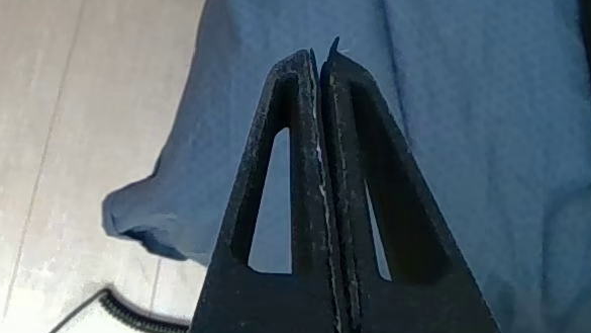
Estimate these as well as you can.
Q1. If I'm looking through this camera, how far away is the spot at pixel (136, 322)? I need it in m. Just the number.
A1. 0.960

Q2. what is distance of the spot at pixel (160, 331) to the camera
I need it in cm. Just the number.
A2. 96.0

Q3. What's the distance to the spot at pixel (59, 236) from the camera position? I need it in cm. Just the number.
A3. 98.1

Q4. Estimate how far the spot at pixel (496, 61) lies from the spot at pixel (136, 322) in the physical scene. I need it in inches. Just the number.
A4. 28.0

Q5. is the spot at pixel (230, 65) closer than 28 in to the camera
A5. Yes.

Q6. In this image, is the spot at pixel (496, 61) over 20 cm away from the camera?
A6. Yes.

